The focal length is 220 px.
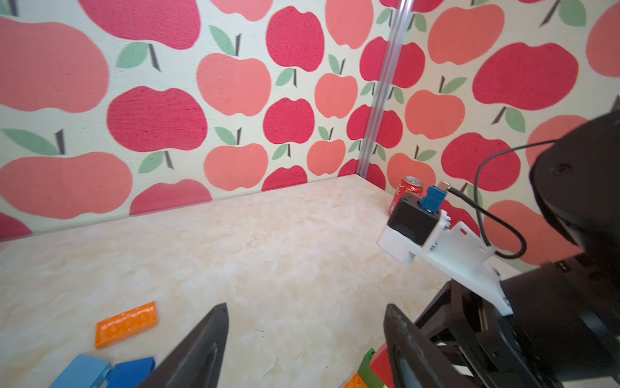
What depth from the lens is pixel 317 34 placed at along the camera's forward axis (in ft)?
2.011

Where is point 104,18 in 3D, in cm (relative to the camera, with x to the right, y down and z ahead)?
(-35.2, -27.9, 37.7)

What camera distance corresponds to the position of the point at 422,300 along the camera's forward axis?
409 millimetres

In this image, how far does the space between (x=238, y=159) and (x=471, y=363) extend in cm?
59.8

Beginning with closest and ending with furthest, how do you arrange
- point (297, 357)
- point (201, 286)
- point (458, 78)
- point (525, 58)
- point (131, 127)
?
point (297, 357) < point (201, 286) < point (131, 127) < point (525, 58) < point (458, 78)

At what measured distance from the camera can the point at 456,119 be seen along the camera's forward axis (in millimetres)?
647

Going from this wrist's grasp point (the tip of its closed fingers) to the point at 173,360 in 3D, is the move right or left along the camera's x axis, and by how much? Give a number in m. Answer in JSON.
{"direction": "left", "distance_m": 0.039}

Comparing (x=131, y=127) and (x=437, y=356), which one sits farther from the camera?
(x=131, y=127)

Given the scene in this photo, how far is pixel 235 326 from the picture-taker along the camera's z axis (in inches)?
12.63

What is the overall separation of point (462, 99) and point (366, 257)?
1.714ft

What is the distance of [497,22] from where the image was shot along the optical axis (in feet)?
1.784

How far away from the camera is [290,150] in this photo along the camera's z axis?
0.715 metres

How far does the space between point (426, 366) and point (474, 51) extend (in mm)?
786

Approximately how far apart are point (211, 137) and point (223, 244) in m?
0.263

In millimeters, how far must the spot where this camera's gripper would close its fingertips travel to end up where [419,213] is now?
108

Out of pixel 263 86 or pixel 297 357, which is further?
pixel 263 86

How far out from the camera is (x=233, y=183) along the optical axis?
639 millimetres

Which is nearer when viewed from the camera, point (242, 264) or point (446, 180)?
point (242, 264)

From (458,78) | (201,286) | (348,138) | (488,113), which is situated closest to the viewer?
(201,286)

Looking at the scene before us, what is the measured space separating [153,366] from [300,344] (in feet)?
0.601

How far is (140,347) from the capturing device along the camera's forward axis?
28.1 cm

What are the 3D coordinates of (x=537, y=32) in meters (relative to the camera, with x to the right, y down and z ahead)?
(0.526, -0.333, 0.491)

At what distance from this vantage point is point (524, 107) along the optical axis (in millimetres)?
525

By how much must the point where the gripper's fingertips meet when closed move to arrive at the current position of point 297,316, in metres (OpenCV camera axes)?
(-0.014, 0.139, 0.252)

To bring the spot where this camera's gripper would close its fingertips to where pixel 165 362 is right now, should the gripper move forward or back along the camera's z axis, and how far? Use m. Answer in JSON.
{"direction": "back", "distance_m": 0.032}

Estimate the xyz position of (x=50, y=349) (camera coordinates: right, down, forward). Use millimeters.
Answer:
(-314, 184, 266)

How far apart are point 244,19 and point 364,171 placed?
0.661 metres
